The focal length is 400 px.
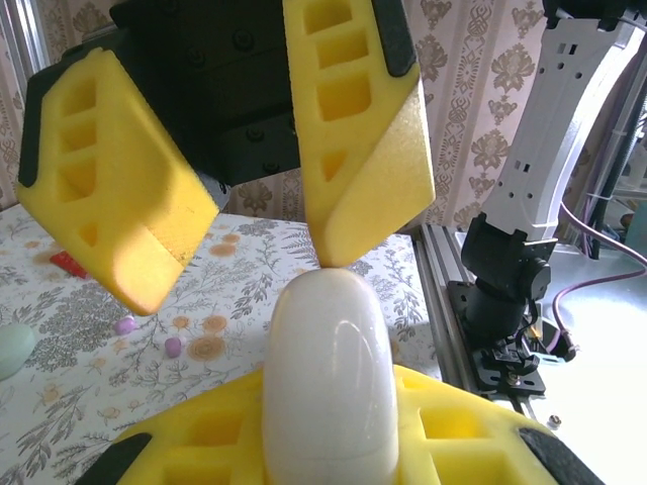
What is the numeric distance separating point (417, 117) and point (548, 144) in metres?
0.34

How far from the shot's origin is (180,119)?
124 mm

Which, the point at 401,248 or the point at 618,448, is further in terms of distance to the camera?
the point at 401,248

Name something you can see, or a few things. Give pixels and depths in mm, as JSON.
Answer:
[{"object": "charging case", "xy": [329, 383], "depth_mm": 53}]

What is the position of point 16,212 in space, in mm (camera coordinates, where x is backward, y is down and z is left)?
(-666, -52, 530)

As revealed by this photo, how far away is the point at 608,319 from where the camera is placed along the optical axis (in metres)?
0.54

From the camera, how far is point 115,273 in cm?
7.7

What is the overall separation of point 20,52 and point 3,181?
0.728 feet

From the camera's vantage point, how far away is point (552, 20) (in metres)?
0.34

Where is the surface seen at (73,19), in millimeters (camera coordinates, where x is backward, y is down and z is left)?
(-661, -379, 430)

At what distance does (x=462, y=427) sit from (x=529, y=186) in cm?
36.5

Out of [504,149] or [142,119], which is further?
[504,149]

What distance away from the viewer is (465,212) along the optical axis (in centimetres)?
75.2

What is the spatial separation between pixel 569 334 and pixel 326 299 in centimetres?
53.3

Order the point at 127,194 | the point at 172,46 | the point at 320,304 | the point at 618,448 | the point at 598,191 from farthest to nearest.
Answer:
1. the point at 598,191
2. the point at 618,448
3. the point at 172,46
4. the point at 127,194
5. the point at 320,304

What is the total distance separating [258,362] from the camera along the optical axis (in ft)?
1.36

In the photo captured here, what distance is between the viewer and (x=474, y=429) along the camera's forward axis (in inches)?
2.56

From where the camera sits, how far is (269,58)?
12.0cm
